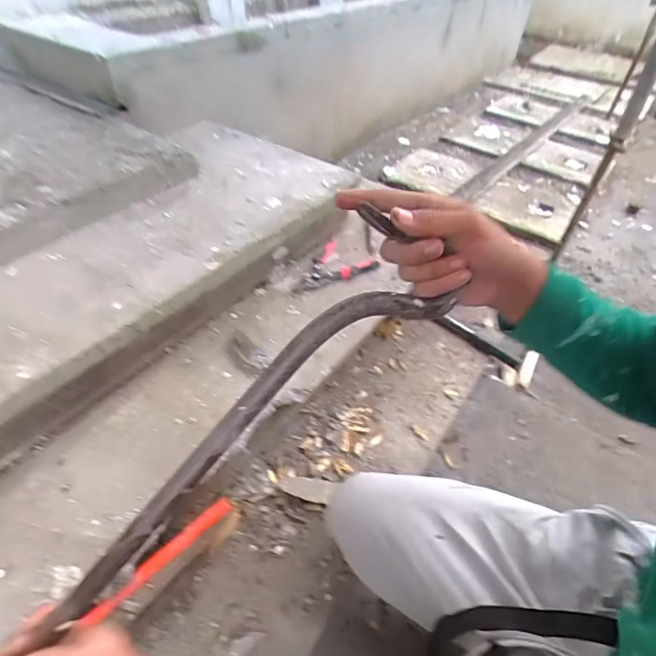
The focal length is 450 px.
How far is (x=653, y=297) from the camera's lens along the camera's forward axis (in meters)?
1.44

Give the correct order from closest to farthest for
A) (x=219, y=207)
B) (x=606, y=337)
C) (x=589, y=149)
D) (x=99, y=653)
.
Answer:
(x=99, y=653), (x=606, y=337), (x=219, y=207), (x=589, y=149)

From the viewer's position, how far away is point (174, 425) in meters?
0.75

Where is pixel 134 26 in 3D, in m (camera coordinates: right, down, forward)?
(-0.703, -1.095, 1.636)

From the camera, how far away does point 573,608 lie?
0.49 meters

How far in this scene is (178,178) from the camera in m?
1.05

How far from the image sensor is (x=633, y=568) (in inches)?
19.07

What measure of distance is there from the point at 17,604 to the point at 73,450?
0.708ft

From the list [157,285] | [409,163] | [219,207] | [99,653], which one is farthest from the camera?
[409,163]

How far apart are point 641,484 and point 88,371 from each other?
1.10 meters

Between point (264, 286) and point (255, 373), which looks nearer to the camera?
point (255, 373)

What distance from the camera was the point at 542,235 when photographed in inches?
67.76

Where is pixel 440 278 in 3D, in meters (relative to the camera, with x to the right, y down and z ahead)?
(0.096, -0.042, 0.382)

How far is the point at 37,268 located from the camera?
2.668 ft

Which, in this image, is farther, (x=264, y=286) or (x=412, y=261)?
(x=264, y=286)

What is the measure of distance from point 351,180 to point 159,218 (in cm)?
49.9

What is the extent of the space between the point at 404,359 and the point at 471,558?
591mm

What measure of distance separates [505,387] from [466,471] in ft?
0.91

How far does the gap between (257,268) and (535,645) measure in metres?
0.78

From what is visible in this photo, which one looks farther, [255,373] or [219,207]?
[219,207]

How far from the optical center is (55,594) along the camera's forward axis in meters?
0.57

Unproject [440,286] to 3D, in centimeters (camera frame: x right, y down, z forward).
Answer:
(9.6, -3.6, 38.7)

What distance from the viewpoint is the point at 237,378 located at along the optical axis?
83.7 centimetres
